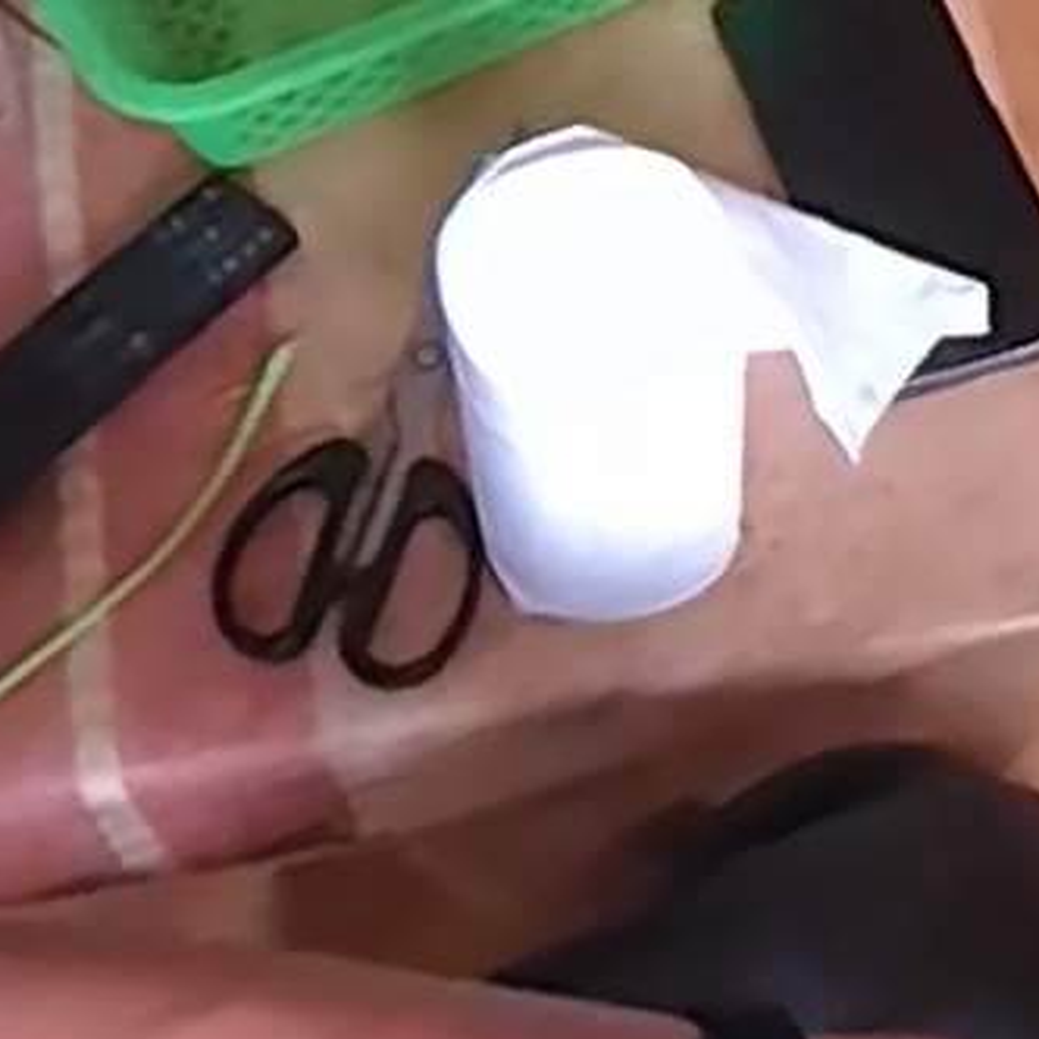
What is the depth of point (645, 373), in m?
0.542
